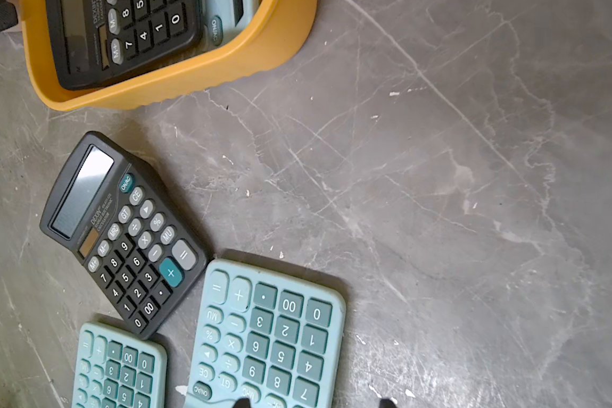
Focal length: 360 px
Q: Interpolating halfway from the light-blue calculator at (270, 321) toward the black calculator at (110, 215), is the new point to the right or left of where you started?
Options: left | right
A: left
Q: Someone meant to say 'the right one' of the light-blue calculator at (270, 321) and the black calculator at (110, 215), as the camera sees them, but said 'the left one' by mistake. Which did they intend, the light-blue calculator at (270, 321) or the black calculator at (110, 215)?
Options: the light-blue calculator | the black calculator
A: the light-blue calculator
